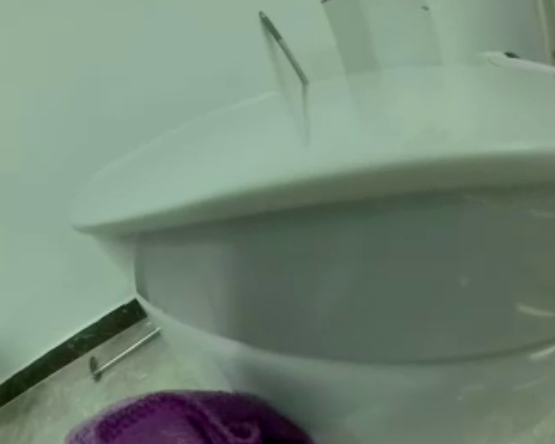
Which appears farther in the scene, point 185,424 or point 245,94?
point 245,94

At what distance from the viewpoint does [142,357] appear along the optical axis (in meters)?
0.651

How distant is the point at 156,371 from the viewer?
23.15 inches

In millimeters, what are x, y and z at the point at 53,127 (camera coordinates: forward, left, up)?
(596, 611, 327)

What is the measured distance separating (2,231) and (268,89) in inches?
39.17

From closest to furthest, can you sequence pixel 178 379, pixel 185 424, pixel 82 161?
pixel 185 424 < pixel 178 379 < pixel 82 161

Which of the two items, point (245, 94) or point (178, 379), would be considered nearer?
point (178, 379)

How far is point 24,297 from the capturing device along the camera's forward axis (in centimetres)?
59.6

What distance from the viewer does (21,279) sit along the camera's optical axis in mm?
586

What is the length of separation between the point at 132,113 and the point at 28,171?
0.358 meters

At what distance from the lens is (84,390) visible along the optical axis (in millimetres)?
557

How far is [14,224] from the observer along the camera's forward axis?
0.562m

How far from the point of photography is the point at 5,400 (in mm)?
531

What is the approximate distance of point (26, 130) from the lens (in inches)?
21.73

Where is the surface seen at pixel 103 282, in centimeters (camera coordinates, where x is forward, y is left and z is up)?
(75.0, 60.2, -18.1)

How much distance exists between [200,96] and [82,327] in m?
0.915

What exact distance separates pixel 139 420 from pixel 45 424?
97.1 centimetres
